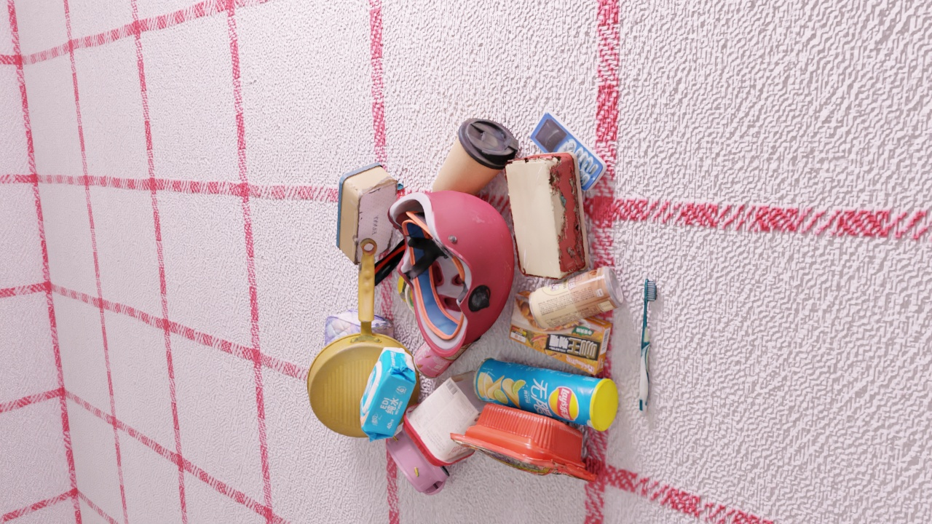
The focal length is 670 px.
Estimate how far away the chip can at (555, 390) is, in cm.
97.8
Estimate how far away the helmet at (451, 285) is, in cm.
97.5
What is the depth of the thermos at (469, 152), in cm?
99.8
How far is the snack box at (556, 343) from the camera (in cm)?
97.1
